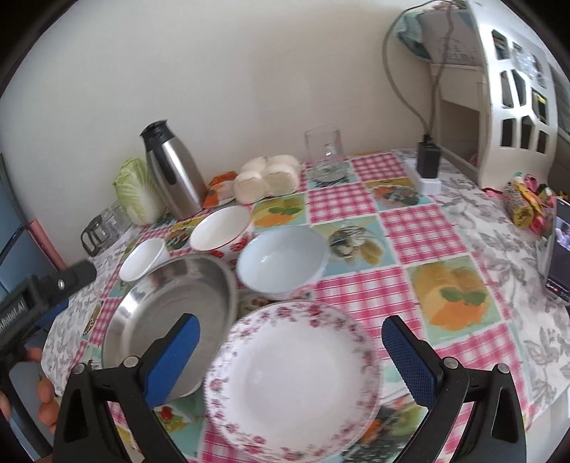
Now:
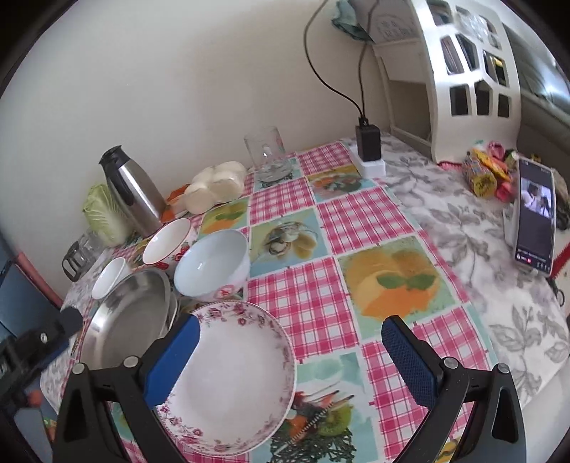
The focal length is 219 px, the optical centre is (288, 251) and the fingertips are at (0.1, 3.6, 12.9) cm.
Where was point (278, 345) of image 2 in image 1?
[357, 349]
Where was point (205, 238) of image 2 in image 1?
[268, 230]
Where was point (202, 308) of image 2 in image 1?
[270, 305]
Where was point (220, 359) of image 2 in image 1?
[288, 361]
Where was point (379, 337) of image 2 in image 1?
[444, 345]
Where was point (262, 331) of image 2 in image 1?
[338, 334]
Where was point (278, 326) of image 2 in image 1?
[361, 330]
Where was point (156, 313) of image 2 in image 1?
[205, 304]
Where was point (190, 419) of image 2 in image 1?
[249, 425]
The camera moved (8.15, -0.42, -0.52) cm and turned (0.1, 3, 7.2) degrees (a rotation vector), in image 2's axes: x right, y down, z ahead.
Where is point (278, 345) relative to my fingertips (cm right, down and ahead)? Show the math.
Match in image 1: (357, 349)
Lens distortion: too large to triangulate
Depth ~ 20.5 cm
Right of the camera ~ -1.0 cm
Down from the camera ~ 9.5 cm
From the fingertips = (right, down, depth) - fingertips = (-1.0, 9.5, 20.5) - (0.1, 3.6, 12.9) = (-1.1, 5.9, 7.6) cm
If I closed now, would that point be between the fingertips? no
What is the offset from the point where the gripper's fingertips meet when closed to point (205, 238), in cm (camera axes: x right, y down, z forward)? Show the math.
Match in image 1: (268, 230)
Lens distortion: too large to triangulate
Depth ~ 31.1 cm
Right of the camera ~ -12.6 cm
Down from the camera ~ -1.9 cm
From the fingertips = (right, down, depth) - fingertips = (-12.6, -1.9, 31.1) - (0.1, 3.6, 12.9) = (-12.7, -5.5, 18.2) cm
If I closed now, would that point be between the fingertips? no
